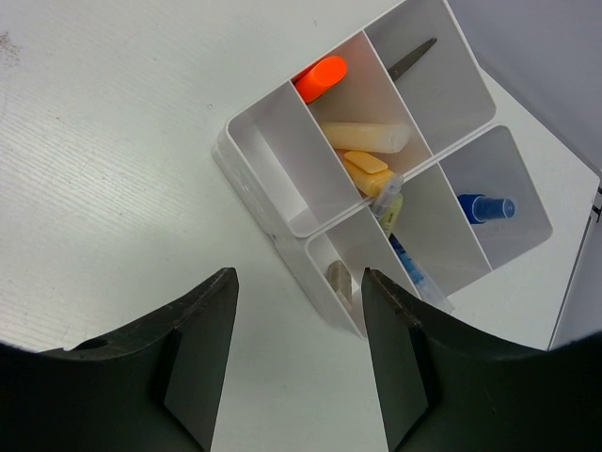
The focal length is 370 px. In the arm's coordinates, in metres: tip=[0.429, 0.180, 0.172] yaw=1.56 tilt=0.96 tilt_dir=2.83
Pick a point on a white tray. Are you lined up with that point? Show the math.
White tray: pixel (248, 173)
Where the gripper would land if lowered straight down: (220, 258)
Error right in the image ≈ 0.007 m
Error up in the image ≈ 0.060 m
Image right, in the arm's axes = (cos(yaw), sin(yaw)) = (cos(1.56), sin(1.56)) = (0.011, 1.000)
Image up, in the arm's axes = (-sin(yaw), cos(yaw)) = (-1.000, 0.011)
Move = error right × image right + error up × image up = 0.007 × (0.011, 1.000) + 0.060 × (-1.000, 0.011) = (-0.060, 0.008) m
Target = tip + move = (0.429, 0.180) + (-0.060, 0.008) = (0.369, 0.188) m
Length of the move = √((-0.060)² + 0.008²) = 0.061 m
Lined up (within 0.02 m)? 0.061 ≥ 0.02, so no
